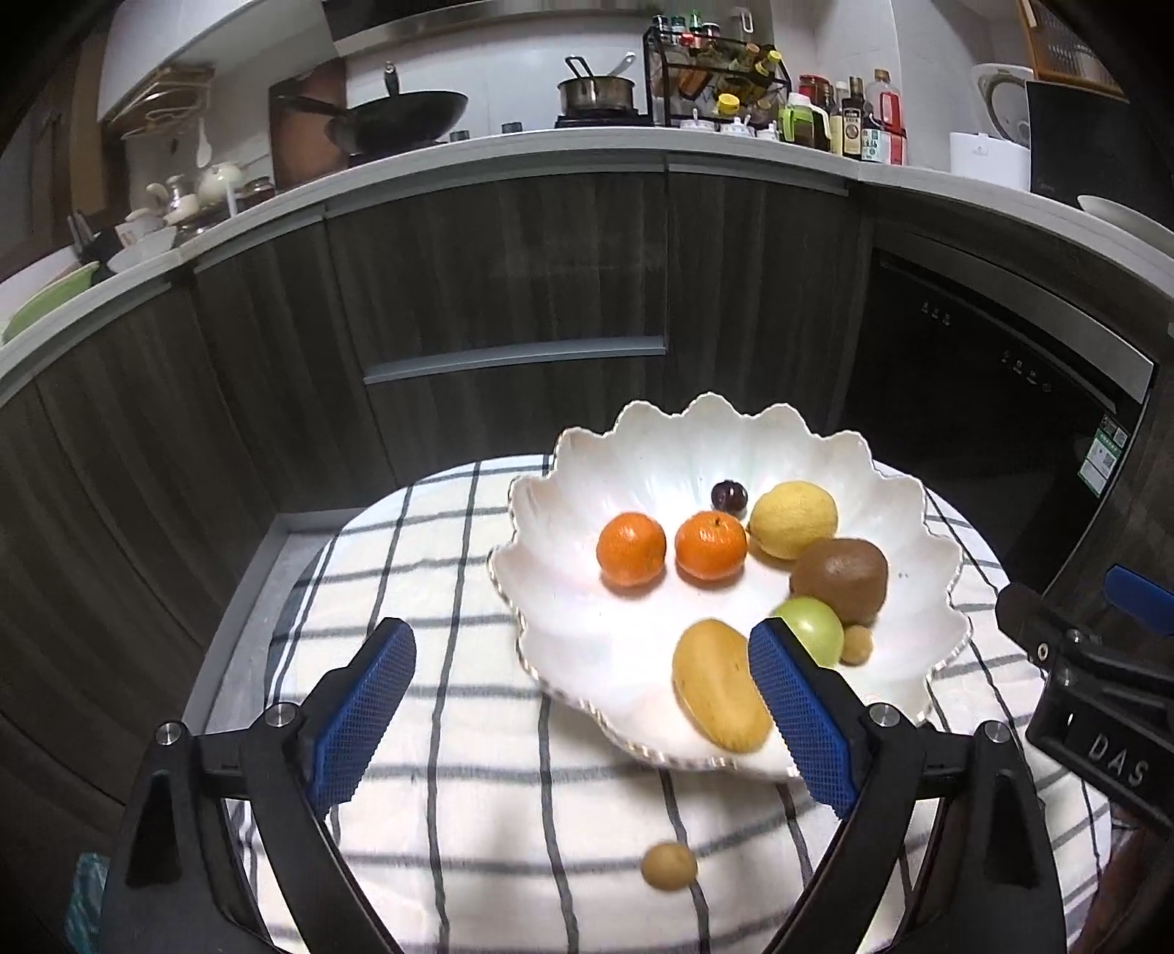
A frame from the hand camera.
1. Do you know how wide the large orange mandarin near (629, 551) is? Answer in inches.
1.7in.
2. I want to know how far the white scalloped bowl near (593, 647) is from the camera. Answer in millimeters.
250mm.
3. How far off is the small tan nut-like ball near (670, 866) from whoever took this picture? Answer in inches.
5.7in.
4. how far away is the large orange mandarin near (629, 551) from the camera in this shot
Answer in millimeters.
268mm.
